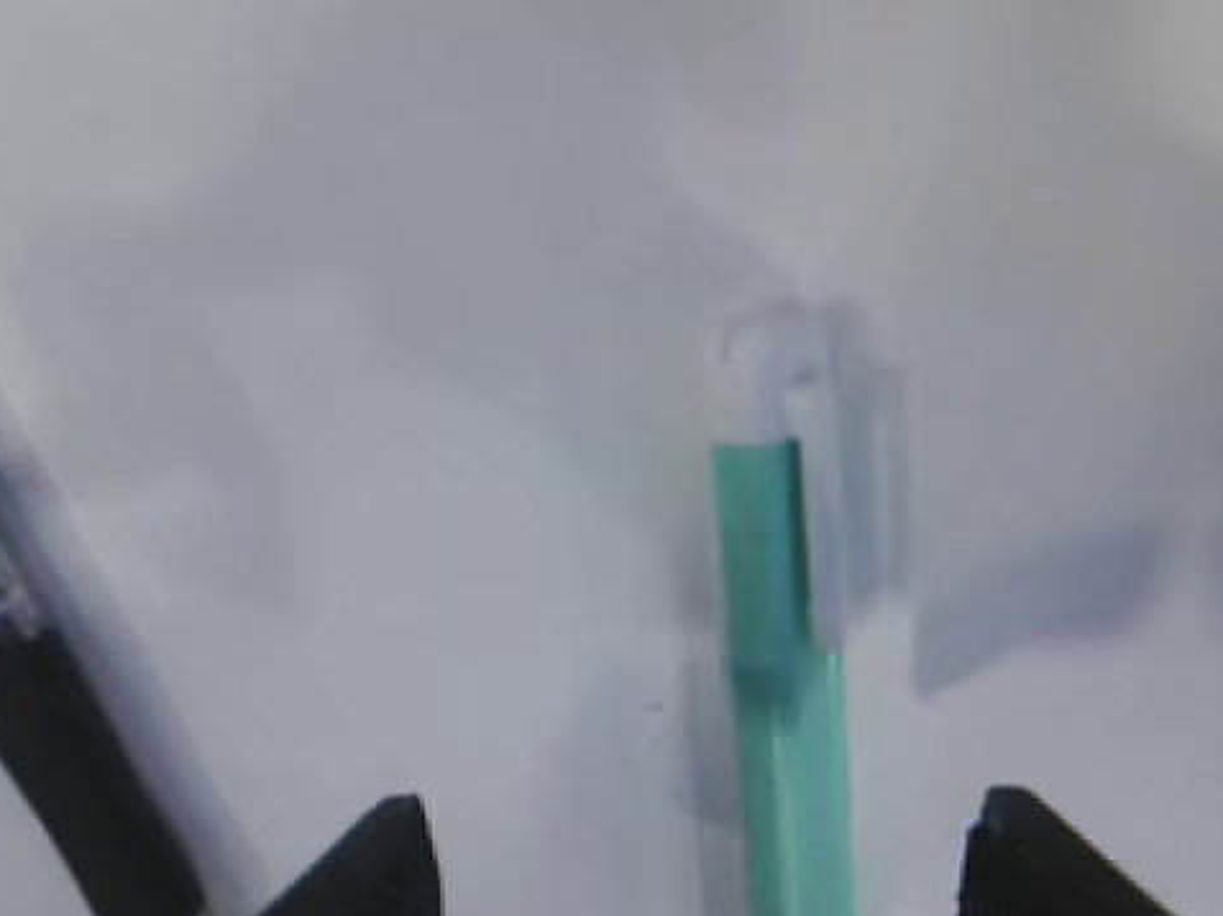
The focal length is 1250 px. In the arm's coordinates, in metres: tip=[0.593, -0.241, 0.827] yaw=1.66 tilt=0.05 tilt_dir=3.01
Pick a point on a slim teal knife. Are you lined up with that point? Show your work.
Slim teal knife: at (794, 771)
Going straight down, the gripper lands at: (689, 676)
Gap right in the picture ≈ 0.011 m
Gap up in the picture ≈ -0.007 m
Picture right, in the arm's axes = (cos(yaw), sin(yaw)) = (cos(1.66), sin(1.66)) = (-0.089, 0.996)
Picture up, in the arm's axes = (-sin(yaw), cos(yaw)) = (-0.996, -0.089)
Move = gap right × picture right + gap up × picture up = 0.011 × (-0.089, 0.996) + (-0.007) × (-0.996, -0.089) = (0.006, 0.012) m
Target = tip + move = (0.593, -0.241) + (0.006, 0.012) = (0.599, -0.229) m
Distance to move = √(0.006² + 0.012²) = 0.013 m
Lined up (within 0.02 m)? 0.013 < 0.02, so yes
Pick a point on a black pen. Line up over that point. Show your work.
Black pen: at (26, 743)
Going straight down, the gripper lands at: (689, 676)
Gap right in the picture ≈ -0.075 m
Gap up in the picture ≈ -0.003 m
Picture right, in the arm's axes = (cos(yaw), sin(yaw)) = (cos(1.66), sin(1.66)) = (-0.089, 0.996)
Picture up, in the arm's axes = (-sin(yaw), cos(yaw)) = (-0.996, -0.089)
Move = gap right × picture right + gap up × picture up = -0.075 × (-0.089, 0.996) + (-0.003) × (-0.996, -0.089) = (0.010, -0.074) m
Target = tip + move = (0.593, -0.241) + (0.010, -0.074) = (0.603, -0.315) m
Distance to move = √(0.010² + (-0.074)²) = 0.075 m
Lined up before moving (within 0.02 m)? 0.075 ≥ 0.02, so no
